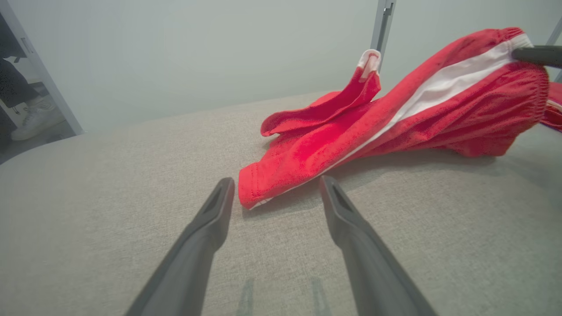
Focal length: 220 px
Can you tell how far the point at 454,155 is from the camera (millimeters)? 247 millimeters
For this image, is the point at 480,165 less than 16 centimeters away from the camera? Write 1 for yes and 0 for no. 0
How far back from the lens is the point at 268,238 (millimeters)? 178 millimeters
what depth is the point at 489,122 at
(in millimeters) 208 millimeters
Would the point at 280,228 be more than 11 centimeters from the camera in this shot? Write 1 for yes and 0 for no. 1
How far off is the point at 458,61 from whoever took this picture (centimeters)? 19.9 centimeters
